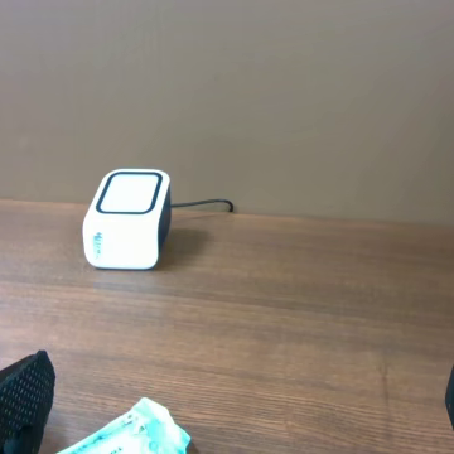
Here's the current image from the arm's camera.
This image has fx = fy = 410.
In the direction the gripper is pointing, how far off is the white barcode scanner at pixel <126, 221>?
36.4 cm.
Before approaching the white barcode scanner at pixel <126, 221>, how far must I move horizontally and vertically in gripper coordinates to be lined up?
Move 14.8 cm left and 12.3 cm down.
